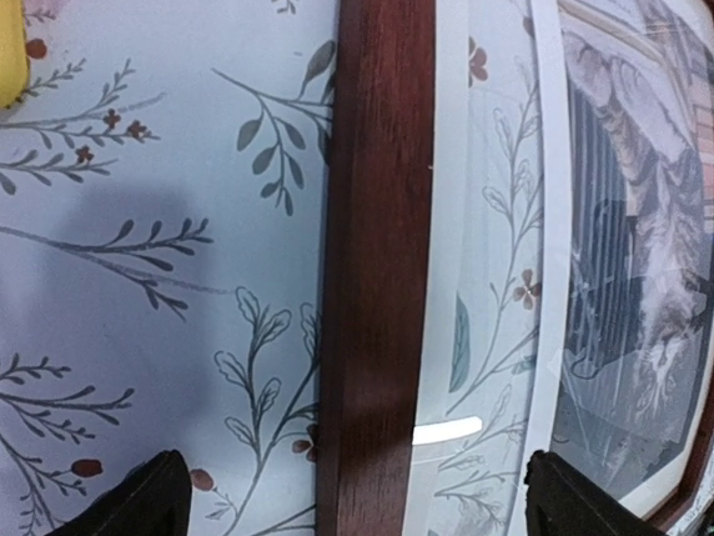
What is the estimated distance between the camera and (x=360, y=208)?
9.9 cm

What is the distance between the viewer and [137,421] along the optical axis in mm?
91

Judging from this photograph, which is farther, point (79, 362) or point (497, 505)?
point (497, 505)

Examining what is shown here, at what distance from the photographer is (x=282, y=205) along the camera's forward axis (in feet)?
0.334

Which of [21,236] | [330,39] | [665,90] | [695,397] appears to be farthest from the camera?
[695,397]

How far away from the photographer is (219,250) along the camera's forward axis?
0.096 metres

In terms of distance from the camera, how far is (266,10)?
0.308 ft

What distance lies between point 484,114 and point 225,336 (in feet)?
0.331

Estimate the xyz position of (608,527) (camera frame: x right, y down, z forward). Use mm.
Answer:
(45, 47, 57)

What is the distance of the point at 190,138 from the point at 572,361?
158 mm

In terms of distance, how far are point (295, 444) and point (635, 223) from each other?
17.2 centimetres

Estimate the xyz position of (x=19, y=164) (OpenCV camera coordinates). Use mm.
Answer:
(-76, -23, 74)

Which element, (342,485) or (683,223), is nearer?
(342,485)

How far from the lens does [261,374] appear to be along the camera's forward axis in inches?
4.08

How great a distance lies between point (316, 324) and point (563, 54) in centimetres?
13.8

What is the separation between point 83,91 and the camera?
0.078 metres

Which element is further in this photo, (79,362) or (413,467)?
(413,467)

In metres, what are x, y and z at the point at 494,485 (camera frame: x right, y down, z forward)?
(0.054, 0.085, 0.146)

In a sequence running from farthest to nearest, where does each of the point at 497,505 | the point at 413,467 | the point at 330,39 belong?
the point at 497,505 → the point at 413,467 → the point at 330,39

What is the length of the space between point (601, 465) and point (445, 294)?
0.149 metres

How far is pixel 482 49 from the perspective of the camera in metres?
0.123

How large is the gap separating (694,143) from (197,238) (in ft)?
0.909

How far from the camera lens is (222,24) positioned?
9.0 centimetres
